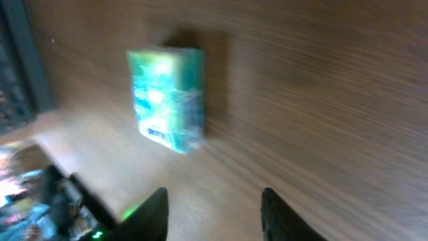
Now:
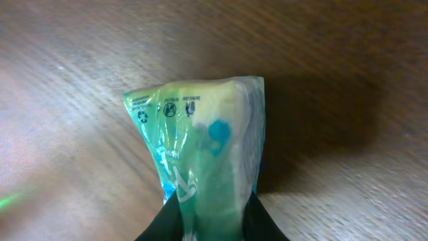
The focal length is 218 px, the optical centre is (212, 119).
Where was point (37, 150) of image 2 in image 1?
[154, 160]
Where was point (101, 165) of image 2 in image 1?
[195, 161]
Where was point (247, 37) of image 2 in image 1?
[264, 45]
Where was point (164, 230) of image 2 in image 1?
on the gripper
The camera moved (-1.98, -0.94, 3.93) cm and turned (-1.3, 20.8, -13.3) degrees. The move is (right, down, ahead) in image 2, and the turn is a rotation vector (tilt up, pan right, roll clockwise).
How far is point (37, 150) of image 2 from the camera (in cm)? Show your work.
Match in image 1: (154, 160)
Lens distortion: small
Corrected for the turn = (154, 160) rotated by (1.3, -20.8, 13.3) degrees = (47, 135)
Parallax in y = 135 - 150 = -15 px
Pixels from centre = 135 - 119 = 16 px
Depth = (focal length · move down - pixels from centre · move ahead) / parallax = (218 · (-0.94) - 16 · 3.93) / (-15) = (-204.92 - 62.88) / (-15) = -267.8 / (-15) = 17.9 cm
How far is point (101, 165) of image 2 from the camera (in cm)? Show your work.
Match in image 1: (195, 161)
Lens distortion: small
Corrected for the turn = (195, 161) rotated by (1.3, -20.8, 13.3) degrees = (100, 145)
Parallax in y = 145 - 165 = -20 px
Pixels from centre = 145 - 119 = 26 px
Depth = (focal length · move down - pixels from centre · move ahead) / parallax = (218 · (-0.94) - 26 · 3.93) / (-20) = (-204.92 - 102.18) / (-20) = -307.1 / (-20) = 15.4 cm
